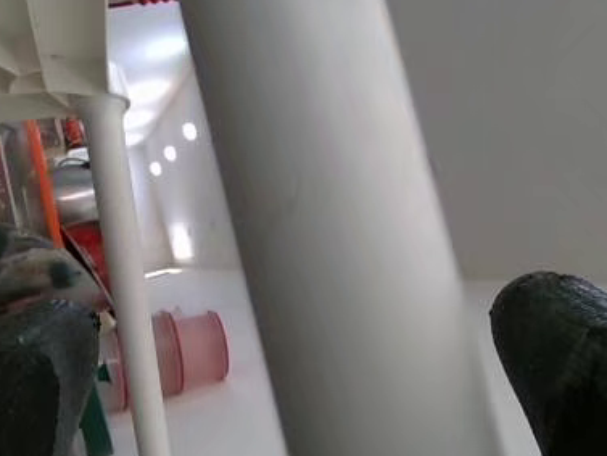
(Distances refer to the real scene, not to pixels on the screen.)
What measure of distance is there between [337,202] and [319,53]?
0.68 inches

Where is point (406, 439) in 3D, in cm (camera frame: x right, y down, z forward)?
(1.2, 2.4, 7.5)

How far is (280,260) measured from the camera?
0.08m

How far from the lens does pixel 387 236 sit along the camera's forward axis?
0.08 meters

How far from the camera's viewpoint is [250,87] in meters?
0.08

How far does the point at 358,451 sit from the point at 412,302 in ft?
0.06

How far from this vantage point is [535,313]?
9.2 cm

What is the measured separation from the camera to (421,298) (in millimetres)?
78

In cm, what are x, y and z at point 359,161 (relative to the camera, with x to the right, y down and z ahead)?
(0.6, -0.8, 7.6)

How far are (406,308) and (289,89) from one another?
0.03 metres

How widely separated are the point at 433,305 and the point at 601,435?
22mm

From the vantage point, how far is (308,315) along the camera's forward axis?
0.08 meters

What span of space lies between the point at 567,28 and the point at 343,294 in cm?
90.3

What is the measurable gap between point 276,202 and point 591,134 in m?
0.88

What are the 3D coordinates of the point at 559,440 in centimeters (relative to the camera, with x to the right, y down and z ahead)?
(3.0, 2.5, 8.0)

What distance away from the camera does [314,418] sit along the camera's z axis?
0.08 meters

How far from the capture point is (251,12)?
0.08m

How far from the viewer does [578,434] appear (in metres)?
0.08
